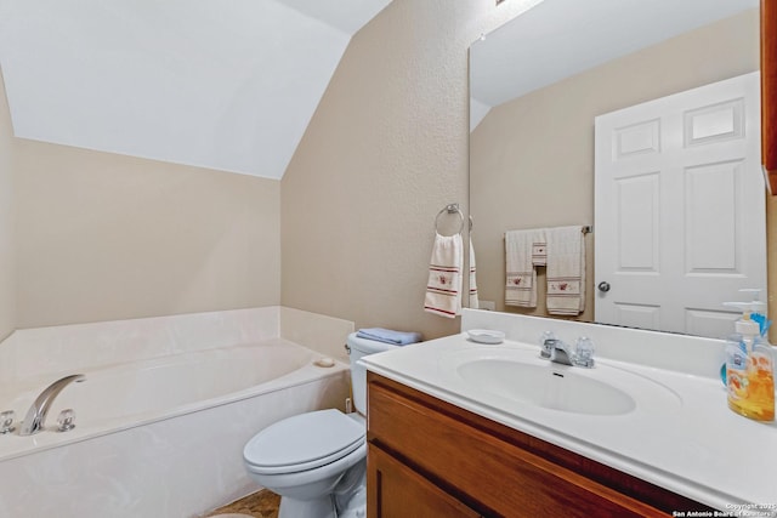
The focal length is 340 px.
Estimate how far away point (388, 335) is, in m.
1.596
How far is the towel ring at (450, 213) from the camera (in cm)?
150.5
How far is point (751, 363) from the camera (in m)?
0.645
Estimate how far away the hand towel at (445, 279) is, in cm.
144.0
